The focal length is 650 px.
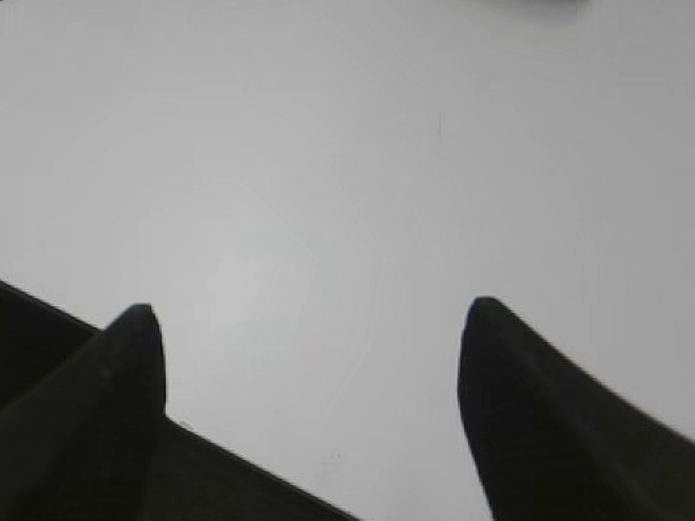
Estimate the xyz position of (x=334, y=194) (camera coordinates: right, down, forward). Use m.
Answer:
(-0.008, -0.040, 0.394)

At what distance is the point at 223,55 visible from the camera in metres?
0.44

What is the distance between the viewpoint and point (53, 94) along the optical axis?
41.4cm

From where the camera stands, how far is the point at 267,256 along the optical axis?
37.2 cm

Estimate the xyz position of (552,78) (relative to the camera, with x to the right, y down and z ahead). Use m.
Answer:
(0.141, -0.126, 0.449)

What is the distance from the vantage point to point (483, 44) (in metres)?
0.46

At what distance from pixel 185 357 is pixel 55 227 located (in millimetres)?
112

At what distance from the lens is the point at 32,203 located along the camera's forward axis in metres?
0.38

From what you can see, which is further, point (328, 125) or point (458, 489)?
point (328, 125)

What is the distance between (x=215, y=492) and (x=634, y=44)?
871mm

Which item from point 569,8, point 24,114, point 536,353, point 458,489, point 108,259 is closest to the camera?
point 536,353

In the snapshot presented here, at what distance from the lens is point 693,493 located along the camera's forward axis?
67mm

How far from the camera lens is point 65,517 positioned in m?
0.08

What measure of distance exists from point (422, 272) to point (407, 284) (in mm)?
12

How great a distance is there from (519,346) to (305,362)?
25.5 cm

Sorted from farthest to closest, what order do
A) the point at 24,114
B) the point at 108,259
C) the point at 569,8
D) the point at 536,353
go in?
the point at 569,8
the point at 24,114
the point at 108,259
the point at 536,353

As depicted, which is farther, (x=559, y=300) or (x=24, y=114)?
(x=24, y=114)

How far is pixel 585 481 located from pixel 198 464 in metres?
1.06

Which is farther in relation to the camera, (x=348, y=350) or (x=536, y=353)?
(x=348, y=350)

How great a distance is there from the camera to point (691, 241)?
397 millimetres

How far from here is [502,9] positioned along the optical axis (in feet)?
1.57

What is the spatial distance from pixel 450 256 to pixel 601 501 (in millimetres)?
311

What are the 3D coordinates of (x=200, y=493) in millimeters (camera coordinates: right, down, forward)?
(-228, 361, 1036)
